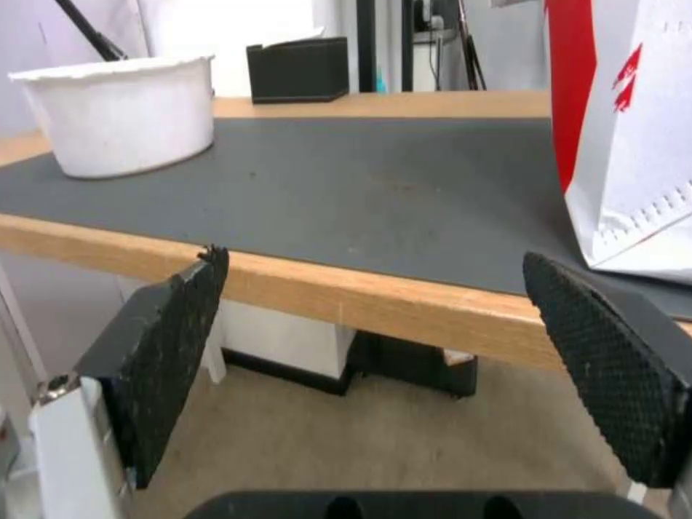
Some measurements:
| proximity winner point 483,148 vs point 657,295 | Point 657,295. |
| point 522,65 compared to point 169,341, nearer | Point 169,341. |
| point 594,28 to point 483,148 dist | 9 inches. |
| direct distance point 362,217–point 169,341 | 9 inches. |
